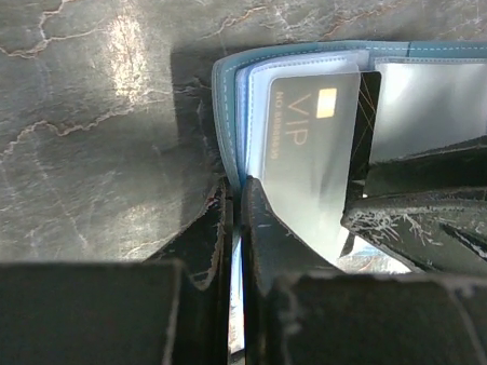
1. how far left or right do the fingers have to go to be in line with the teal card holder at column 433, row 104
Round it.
Right by 9 centimeters
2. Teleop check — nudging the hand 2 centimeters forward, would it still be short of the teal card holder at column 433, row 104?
Yes
